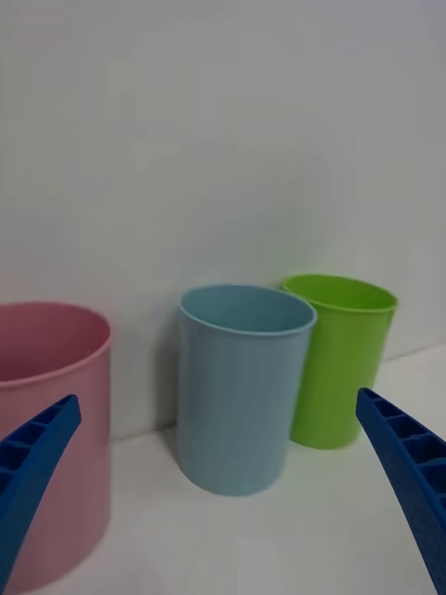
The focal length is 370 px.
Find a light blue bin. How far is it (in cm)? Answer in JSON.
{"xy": [240, 387], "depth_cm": 38.7}
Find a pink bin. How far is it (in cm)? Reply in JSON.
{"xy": [82, 465], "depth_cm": 31.9}
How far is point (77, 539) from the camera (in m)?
0.340
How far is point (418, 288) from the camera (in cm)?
74.8
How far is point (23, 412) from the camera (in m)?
0.264
